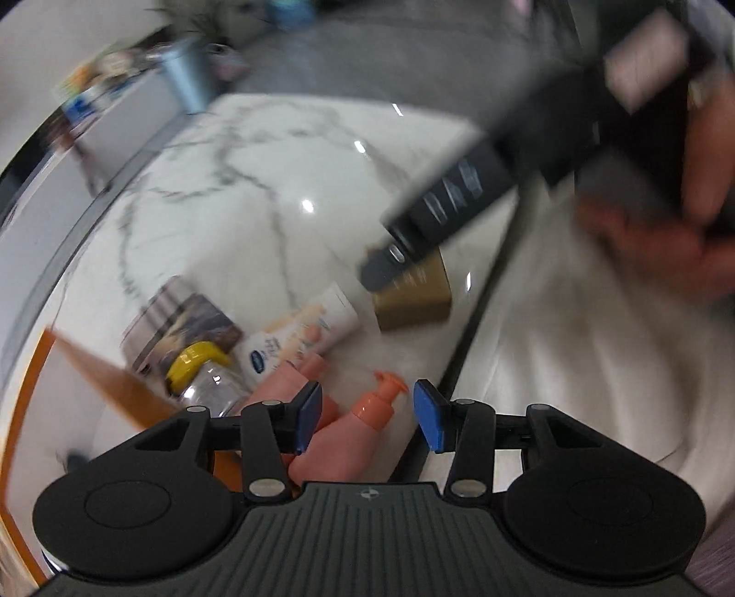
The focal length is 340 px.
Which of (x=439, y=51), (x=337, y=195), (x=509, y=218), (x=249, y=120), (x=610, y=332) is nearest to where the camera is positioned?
(x=610, y=332)

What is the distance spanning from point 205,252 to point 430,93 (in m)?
1.165

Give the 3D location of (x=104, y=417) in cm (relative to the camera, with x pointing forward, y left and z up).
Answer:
(26.4, 27.4, -11.5)

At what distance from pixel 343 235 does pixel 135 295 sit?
10.16 inches

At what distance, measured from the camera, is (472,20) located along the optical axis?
1590 mm

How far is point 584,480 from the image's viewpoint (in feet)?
0.179

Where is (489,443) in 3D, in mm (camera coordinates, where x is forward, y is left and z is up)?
(77, -30, -34)

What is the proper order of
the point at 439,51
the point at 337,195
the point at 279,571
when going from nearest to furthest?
1. the point at 279,571
2. the point at 337,195
3. the point at 439,51

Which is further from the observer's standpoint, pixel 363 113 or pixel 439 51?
pixel 439 51

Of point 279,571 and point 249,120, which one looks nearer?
point 279,571

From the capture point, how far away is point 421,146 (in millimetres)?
375

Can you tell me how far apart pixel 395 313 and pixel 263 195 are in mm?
235

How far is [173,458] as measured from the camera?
6.2 centimetres

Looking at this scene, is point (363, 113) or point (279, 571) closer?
point (279, 571)

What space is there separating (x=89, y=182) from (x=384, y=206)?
159.3 cm

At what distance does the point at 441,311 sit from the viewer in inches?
9.76

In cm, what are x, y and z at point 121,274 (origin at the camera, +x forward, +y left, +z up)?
(35.9, 31.9, 4.1)

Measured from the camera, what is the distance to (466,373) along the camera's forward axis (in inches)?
9.84

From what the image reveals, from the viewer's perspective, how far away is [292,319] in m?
0.259

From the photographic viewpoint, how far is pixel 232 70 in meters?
1.396

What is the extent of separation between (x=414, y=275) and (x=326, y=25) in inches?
97.91

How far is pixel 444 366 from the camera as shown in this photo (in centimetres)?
25.5

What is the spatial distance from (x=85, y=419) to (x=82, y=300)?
7.96 inches
